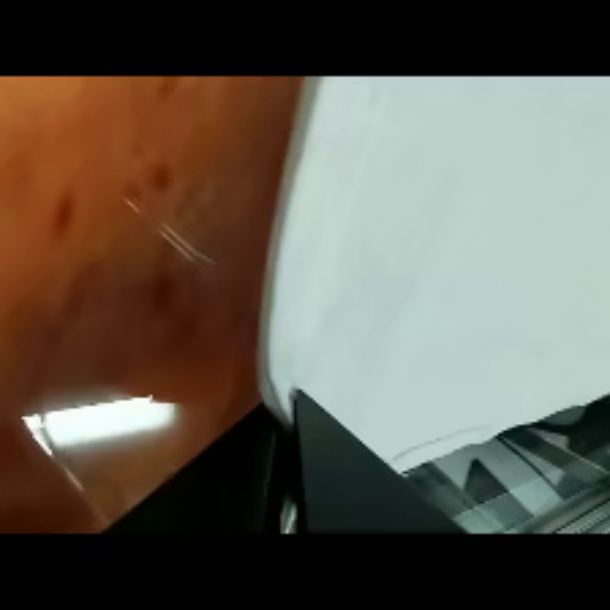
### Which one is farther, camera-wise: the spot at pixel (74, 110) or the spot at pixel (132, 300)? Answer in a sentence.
It's the spot at pixel (132, 300).

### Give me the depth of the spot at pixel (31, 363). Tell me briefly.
Looks like 129 mm.

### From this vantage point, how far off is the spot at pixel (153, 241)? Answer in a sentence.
It's 131 mm away.

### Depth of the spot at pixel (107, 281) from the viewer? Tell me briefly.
129 mm or so.

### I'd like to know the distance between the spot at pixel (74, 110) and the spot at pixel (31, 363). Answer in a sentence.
That's roughly 51 mm.

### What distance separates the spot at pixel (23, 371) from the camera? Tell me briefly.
Estimated at 129 mm.

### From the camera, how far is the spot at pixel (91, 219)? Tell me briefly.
Roughly 120 mm from the viewpoint.

